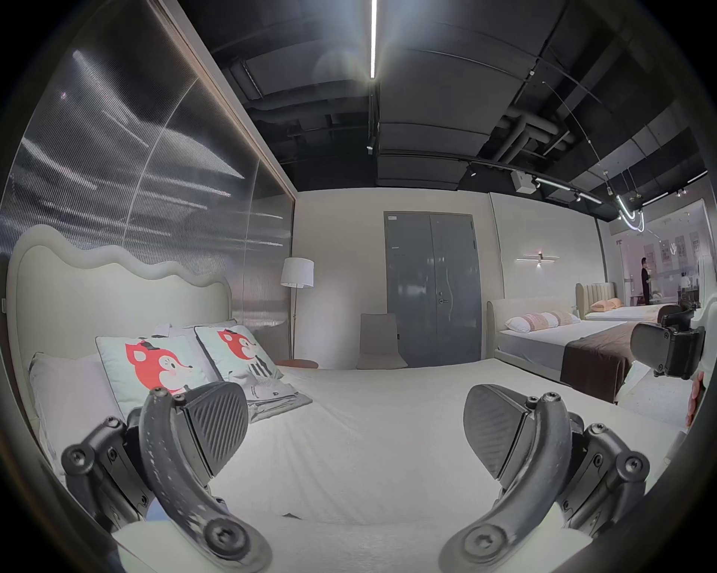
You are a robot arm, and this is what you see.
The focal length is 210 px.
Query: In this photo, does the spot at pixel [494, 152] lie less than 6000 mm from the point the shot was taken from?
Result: Yes
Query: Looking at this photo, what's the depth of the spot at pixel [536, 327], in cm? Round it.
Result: Around 214 cm
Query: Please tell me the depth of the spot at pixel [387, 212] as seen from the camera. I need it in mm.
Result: Around 3048 mm
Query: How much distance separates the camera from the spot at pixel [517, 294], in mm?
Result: Around 2793 mm
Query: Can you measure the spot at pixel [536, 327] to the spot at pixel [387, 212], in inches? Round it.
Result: Around 106 in
